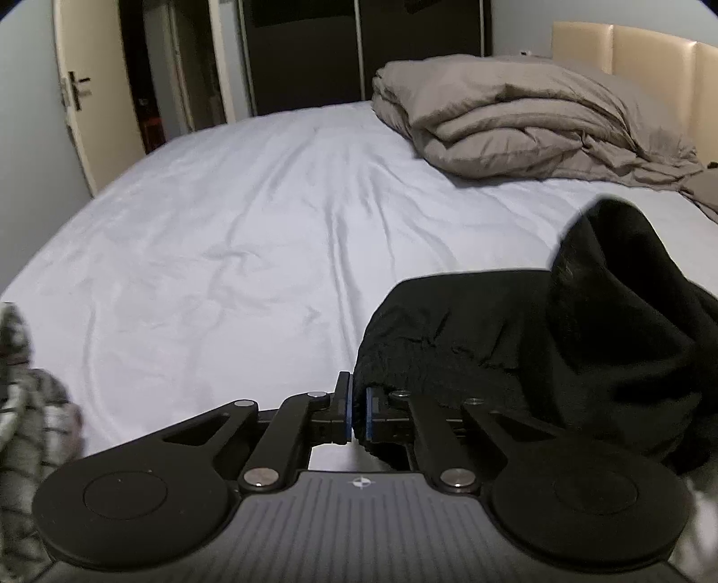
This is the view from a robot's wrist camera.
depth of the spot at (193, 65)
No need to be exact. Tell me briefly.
Estimated at 104 inches.

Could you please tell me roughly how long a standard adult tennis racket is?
A standard adult tennis racket is about 69 centimetres (27 inches) long.

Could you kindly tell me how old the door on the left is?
I'm sorry, but I can't tell the door's age from this photo.

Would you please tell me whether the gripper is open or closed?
The gripper looks closed or almost closed, with its two fingers nearly touching.

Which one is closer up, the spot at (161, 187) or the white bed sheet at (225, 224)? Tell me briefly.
The white bed sheet at (225, 224) is closest.

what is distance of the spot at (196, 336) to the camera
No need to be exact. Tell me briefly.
It's roughly 10 inches from the lens.

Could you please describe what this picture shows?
A black two-fingered gripper is in front of a bed with a white sheet, a dark piece of fabric and a bunched-up greyish-brown duvet on it.

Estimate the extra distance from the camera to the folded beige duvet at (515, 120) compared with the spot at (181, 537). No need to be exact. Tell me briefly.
About 17 inches.

